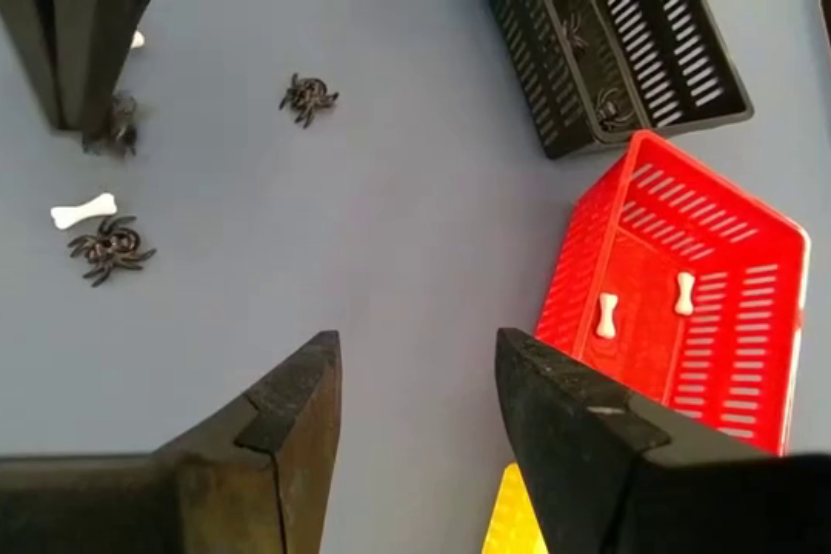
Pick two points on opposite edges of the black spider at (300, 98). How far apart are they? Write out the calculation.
True span ≈ 2.1 cm
Edges: (286, 92), (325, 108)
Apparent span = sqrt((325 - 286)^2 + (108 - 92)^2) = 42 px
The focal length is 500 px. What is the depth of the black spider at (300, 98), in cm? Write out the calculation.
Depth = focal length * true span / apparent span = 500 * 2.1 / 42 = 25.0 cm
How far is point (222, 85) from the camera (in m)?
0.250
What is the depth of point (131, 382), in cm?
20.7
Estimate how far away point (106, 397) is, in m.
0.203
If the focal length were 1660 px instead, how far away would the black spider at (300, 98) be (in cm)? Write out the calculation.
Depth = focal length * true span / apparent span = 1660 * 2.1 / 42 = 83.0 cm
